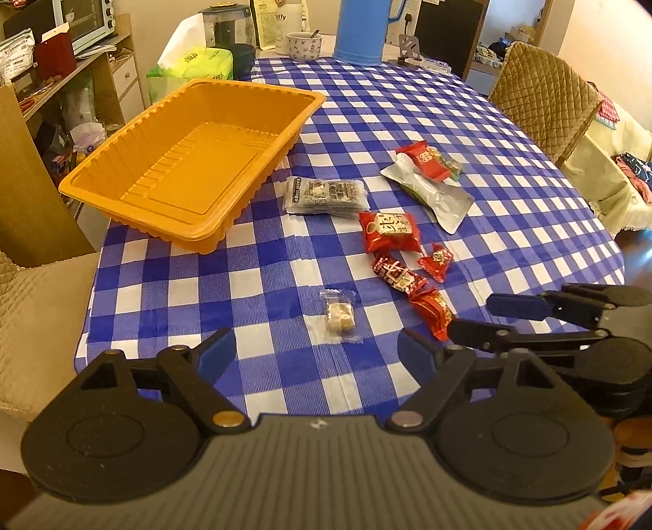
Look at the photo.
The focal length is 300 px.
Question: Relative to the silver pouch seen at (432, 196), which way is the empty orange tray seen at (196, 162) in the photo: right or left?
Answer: left

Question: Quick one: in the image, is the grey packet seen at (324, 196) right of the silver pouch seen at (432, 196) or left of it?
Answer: left

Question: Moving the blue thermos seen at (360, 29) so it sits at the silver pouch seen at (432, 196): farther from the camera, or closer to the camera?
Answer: closer

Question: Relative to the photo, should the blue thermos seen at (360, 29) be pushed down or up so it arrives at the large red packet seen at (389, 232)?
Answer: down

